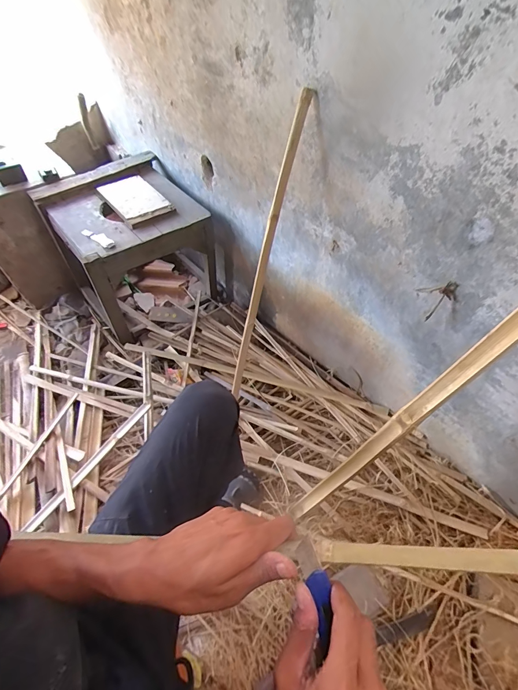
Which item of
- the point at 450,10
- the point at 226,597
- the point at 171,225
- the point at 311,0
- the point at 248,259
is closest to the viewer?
the point at 226,597

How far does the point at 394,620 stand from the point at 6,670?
2.476 ft

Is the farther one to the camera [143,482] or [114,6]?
[114,6]

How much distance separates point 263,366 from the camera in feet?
3.68

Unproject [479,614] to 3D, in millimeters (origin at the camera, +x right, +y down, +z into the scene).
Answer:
(471, 575, 713)

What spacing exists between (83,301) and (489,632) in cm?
151.7

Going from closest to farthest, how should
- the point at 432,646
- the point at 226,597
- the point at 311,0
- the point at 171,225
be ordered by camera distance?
1. the point at 226,597
2. the point at 311,0
3. the point at 432,646
4. the point at 171,225

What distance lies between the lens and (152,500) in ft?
1.57

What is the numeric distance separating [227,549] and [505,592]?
0.81m

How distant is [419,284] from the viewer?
704 millimetres

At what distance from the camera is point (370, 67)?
54.4 centimetres

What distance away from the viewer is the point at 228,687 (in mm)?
678

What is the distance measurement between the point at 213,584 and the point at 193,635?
637 millimetres

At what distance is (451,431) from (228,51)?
103.4cm

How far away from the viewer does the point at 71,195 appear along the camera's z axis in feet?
3.39

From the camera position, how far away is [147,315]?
129.5 cm

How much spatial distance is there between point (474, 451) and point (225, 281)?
1.02 m

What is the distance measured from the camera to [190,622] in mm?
748

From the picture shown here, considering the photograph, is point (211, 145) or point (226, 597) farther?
point (211, 145)

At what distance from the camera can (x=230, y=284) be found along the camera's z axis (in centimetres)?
133.7

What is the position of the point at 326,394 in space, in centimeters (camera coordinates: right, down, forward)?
(21.0, 15.4, 103.9)

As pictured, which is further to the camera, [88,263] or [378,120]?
[88,263]

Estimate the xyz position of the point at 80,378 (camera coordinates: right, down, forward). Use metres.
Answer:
(-0.567, 0.106, 1.061)
